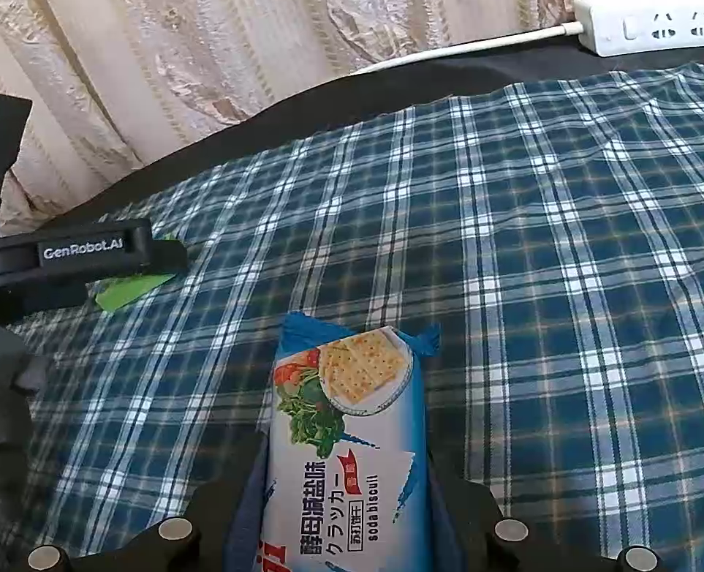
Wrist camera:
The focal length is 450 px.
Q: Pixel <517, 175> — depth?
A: 20 centimetres.
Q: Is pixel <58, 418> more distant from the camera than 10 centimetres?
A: Yes.
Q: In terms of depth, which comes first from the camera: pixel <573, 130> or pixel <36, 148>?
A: Pixel <573, 130>.
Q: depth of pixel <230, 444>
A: 16 centimetres.
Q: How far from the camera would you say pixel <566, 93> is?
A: 24 centimetres.
